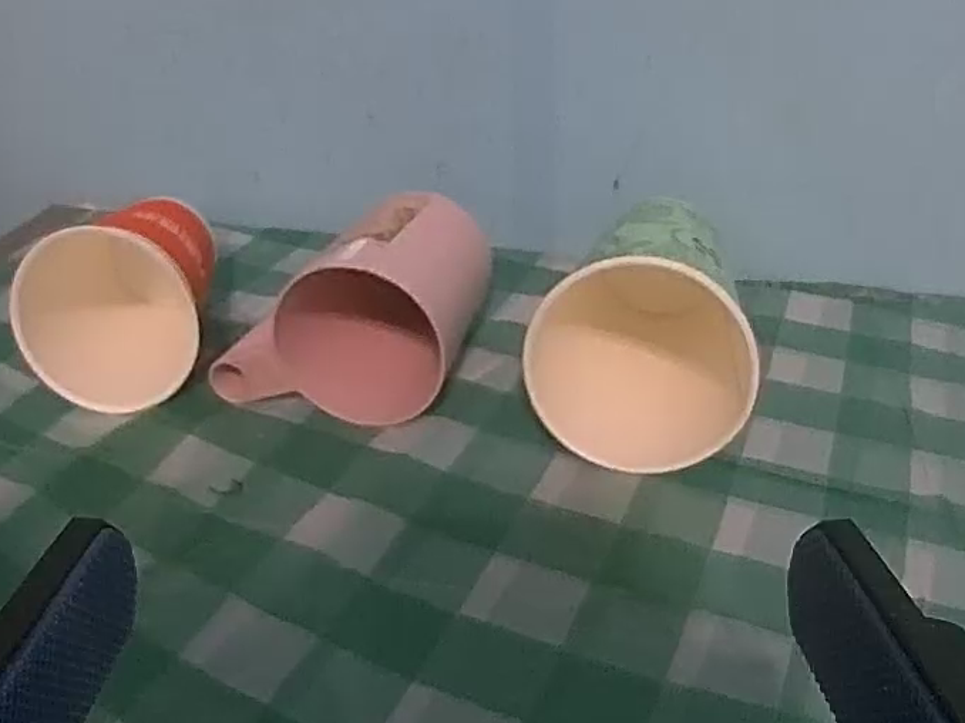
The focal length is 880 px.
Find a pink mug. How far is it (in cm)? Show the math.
Location: (360, 332)
Endpoints: (309, 398), (473, 219)
Size in the image = sqrt((473 - 309)^2 + (398 - 219)^2) = 243 px
Real size ≈ 10.7 cm
Distance = focal length * real size / size in the image = 880 * 10.7 / 243 = 38.7 cm
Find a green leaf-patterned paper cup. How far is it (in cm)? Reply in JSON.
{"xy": [638, 352], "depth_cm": 36.9}
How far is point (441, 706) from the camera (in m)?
0.235
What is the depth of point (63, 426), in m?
0.361
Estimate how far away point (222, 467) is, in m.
0.334
